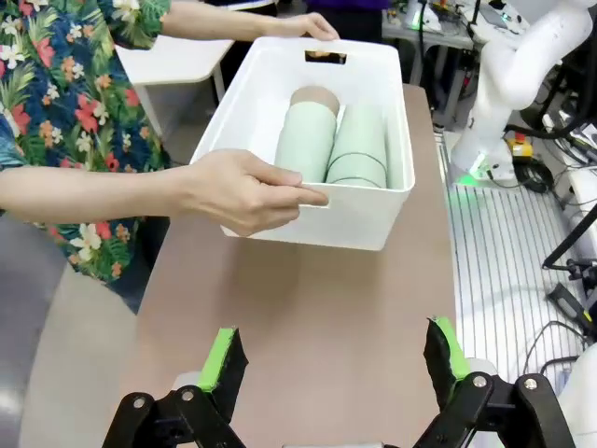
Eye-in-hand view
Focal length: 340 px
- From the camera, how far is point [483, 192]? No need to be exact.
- approximately 36 in
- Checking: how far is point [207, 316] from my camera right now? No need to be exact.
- approximately 23 in
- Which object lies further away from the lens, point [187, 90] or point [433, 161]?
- point [187, 90]
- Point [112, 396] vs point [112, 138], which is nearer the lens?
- point [112, 138]
